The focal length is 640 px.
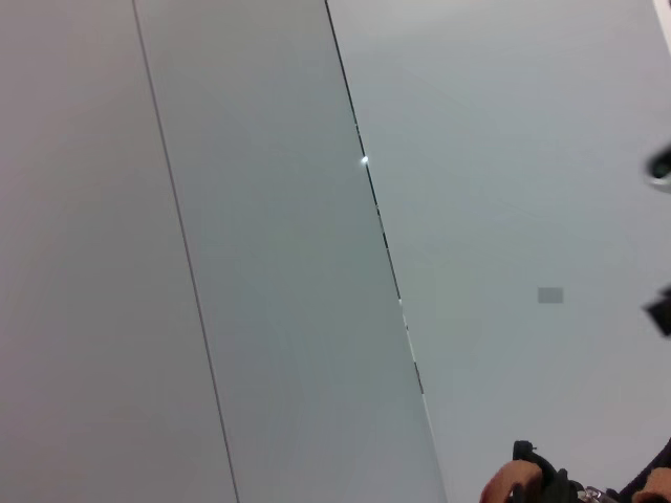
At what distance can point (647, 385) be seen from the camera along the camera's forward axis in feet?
2.571

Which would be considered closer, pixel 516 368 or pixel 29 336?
pixel 29 336

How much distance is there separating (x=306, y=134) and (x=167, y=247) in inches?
13.24

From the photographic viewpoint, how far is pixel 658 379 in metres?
0.778

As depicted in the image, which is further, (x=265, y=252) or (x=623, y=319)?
(x=623, y=319)

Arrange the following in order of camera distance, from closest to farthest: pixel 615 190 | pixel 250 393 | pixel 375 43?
pixel 250 393 < pixel 615 190 < pixel 375 43

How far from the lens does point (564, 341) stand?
83.0 centimetres

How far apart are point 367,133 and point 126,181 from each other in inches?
19.13

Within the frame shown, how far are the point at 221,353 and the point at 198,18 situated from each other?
0.381m

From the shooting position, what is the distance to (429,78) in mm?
912

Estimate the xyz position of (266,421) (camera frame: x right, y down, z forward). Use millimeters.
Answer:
(-60, 164, 626)

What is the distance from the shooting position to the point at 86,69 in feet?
1.814

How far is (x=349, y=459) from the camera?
732 millimetres

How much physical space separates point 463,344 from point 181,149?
0.485 metres

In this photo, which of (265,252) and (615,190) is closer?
(265,252)

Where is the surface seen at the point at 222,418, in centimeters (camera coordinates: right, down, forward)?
(-9.5, 14.8, 57.4)

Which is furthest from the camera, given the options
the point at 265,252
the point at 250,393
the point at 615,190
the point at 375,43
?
the point at 375,43

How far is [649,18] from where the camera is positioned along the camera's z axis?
771 millimetres

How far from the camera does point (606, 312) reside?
803mm

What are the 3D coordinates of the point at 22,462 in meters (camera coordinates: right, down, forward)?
(-0.195, 0.134, 0.412)

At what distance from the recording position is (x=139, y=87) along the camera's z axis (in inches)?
23.87

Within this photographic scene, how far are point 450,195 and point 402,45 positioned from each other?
234 millimetres

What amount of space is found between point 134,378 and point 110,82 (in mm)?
264
